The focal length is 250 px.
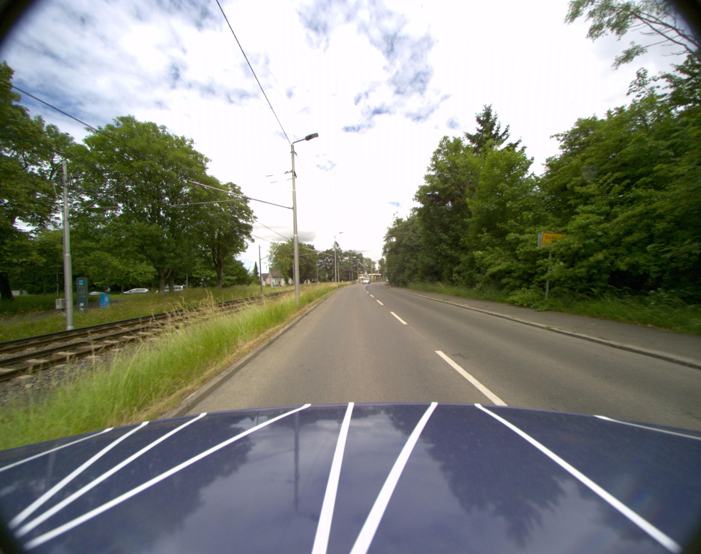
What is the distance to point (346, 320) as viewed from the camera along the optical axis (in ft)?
31.5

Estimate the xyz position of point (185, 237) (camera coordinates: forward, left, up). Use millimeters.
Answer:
(25342, 17121, 4373)

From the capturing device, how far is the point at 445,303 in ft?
46.8

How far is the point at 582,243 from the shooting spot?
25.3 ft

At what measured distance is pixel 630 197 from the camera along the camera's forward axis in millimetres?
7156

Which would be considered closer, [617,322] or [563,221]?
[617,322]

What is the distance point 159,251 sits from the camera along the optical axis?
21530mm

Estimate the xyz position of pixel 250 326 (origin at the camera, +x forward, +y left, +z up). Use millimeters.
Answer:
(6882, 2851, -1300)

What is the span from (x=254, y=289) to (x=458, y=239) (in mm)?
32477

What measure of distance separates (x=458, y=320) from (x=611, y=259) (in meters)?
4.69

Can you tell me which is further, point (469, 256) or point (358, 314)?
point (469, 256)

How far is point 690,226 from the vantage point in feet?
19.5

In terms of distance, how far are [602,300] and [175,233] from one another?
29813 mm

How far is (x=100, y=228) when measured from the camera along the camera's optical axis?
22.1 m

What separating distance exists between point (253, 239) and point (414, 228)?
23840 mm

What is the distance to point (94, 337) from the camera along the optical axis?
32.3ft

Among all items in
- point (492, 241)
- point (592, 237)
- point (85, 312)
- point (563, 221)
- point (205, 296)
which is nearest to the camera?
point (592, 237)

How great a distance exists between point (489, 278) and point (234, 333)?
11315mm

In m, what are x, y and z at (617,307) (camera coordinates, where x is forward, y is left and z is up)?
(6.98, -7.53, -0.79)

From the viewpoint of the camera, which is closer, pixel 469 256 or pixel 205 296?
pixel 469 256

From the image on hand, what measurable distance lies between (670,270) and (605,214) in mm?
2377

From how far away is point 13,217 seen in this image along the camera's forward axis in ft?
51.1

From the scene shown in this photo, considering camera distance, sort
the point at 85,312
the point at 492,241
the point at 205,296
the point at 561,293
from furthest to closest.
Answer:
the point at 205,296
the point at 85,312
the point at 492,241
the point at 561,293
